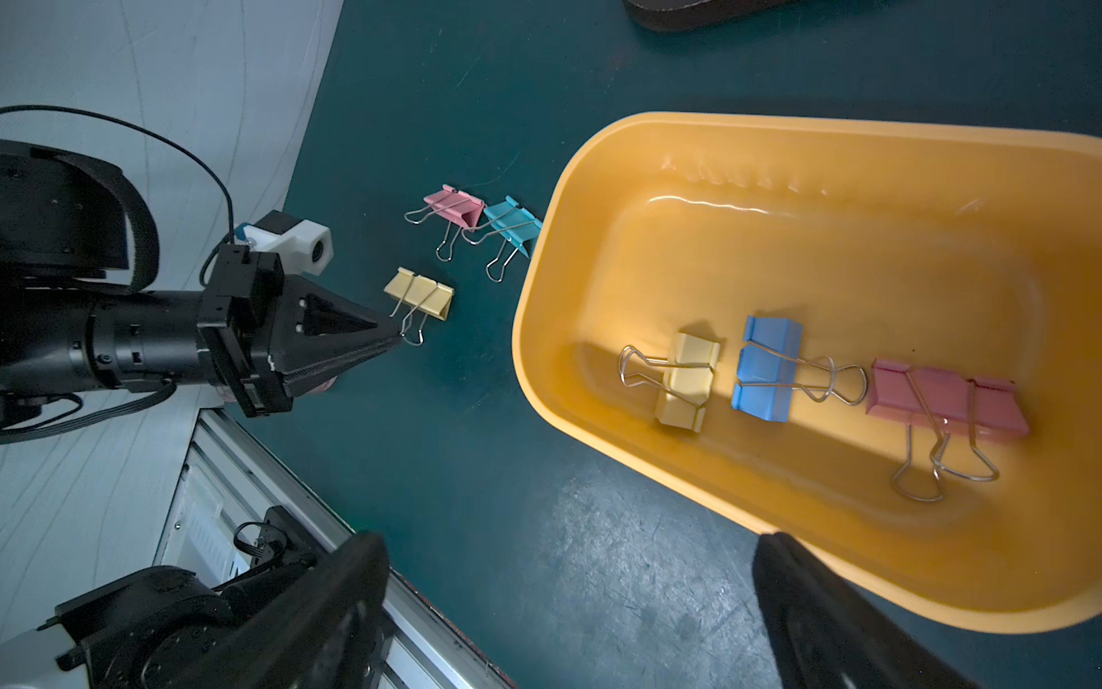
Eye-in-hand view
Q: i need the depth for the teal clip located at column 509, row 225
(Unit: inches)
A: 12.7 inches
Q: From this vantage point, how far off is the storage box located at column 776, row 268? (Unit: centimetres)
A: 23.1 centimetres
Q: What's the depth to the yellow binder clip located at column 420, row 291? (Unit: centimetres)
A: 33.6 centimetres
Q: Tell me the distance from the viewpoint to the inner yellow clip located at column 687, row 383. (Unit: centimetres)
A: 23.3 centimetres
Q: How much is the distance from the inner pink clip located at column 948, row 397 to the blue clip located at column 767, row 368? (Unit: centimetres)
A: 7.5 centimetres
